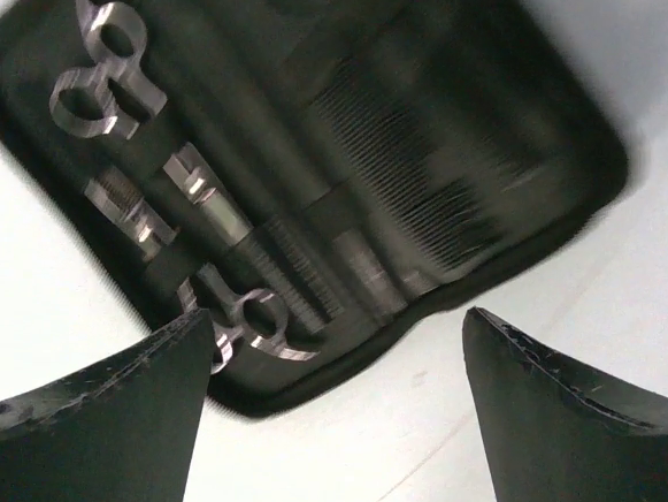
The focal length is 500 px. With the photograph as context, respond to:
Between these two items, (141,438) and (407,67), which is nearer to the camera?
(141,438)

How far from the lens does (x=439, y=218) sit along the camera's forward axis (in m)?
0.19

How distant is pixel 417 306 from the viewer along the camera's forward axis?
0.21 meters

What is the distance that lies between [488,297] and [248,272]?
0.11m

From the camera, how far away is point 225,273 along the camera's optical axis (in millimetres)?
230

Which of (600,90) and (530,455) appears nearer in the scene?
(530,455)

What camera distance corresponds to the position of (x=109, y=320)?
259 millimetres

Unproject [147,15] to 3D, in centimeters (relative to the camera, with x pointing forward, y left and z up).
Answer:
(21.0, 7.8, 9.9)

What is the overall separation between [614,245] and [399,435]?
13.1 centimetres

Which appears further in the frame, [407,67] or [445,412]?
[445,412]

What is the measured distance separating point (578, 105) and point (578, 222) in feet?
0.13

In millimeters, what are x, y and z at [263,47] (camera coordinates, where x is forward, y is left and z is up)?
(201, 28, 82)

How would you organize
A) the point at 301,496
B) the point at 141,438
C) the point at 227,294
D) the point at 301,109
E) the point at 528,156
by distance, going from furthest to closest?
the point at 301,496 → the point at 227,294 → the point at 301,109 → the point at 528,156 → the point at 141,438

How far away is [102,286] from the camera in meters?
0.26

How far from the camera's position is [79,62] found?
221 mm

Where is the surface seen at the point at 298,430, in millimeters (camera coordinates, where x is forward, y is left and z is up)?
(252, 18, -92)

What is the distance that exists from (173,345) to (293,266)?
0.365 ft

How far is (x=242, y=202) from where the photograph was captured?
22.1 cm

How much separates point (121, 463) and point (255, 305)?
0.14m

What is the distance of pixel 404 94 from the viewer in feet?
0.60

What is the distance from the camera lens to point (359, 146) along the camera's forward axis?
7.77 inches

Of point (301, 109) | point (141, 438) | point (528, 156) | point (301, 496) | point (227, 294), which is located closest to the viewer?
point (141, 438)

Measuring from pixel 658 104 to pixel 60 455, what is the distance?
0.22 m
